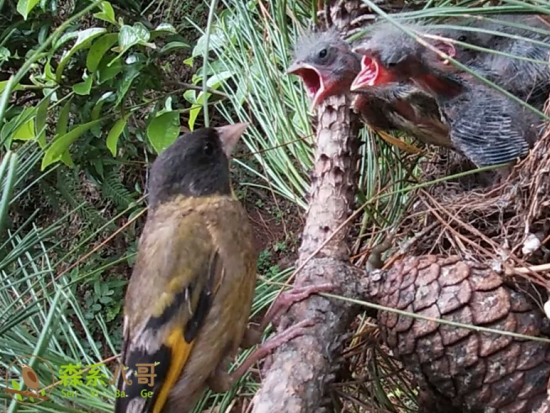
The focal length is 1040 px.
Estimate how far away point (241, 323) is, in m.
0.361
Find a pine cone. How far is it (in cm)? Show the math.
Position in the image: (464, 349)
Opposite edges: (387, 272), (543, 398)
Size in pixels = sqrt((543 - 387)**2 + (398 - 272)**2) = 201 px
Physical size ~ 5.6 cm
Depth = focal length * physical size / size in pixels = 1040 * 5.6 / 201 = 29.0 cm
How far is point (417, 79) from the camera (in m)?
0.354
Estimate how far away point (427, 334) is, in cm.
29.5
